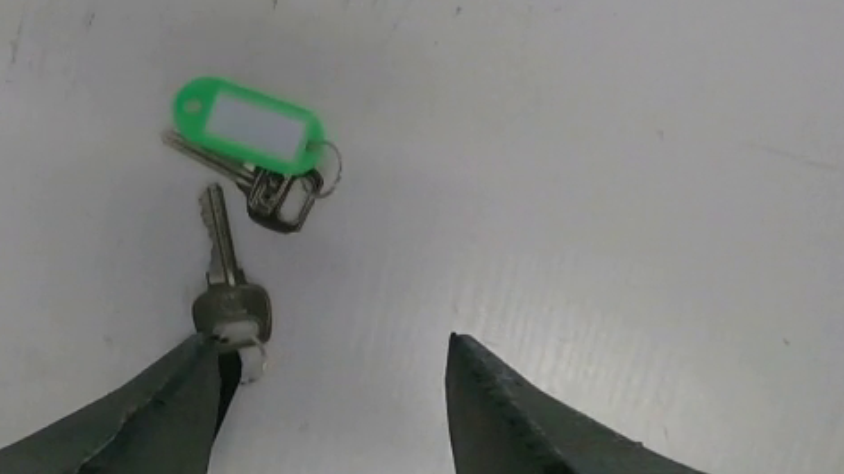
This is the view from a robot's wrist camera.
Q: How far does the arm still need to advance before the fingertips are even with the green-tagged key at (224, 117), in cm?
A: roughly 8.9 cm
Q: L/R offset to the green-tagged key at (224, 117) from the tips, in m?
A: left 0.035 m
